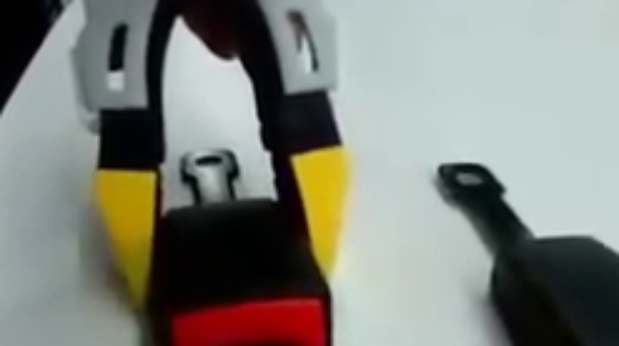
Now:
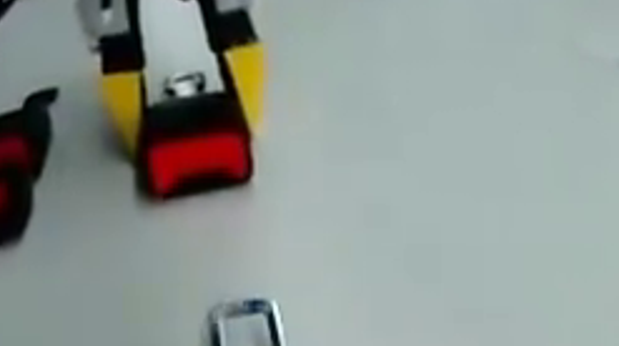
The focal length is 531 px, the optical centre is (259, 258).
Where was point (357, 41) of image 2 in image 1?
[592, 127]
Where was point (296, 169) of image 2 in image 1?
out of view
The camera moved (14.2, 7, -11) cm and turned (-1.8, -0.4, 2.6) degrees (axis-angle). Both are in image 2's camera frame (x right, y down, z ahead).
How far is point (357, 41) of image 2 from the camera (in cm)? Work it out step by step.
Match in image 1: (592, 127)
Lens distortion: too large to triangulate
Depth by eye ≈ 40.5 cm
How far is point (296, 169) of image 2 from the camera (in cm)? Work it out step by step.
Match in image 1: out of view, so can't triangulate
Depth by eye ≈ 25.6 cm
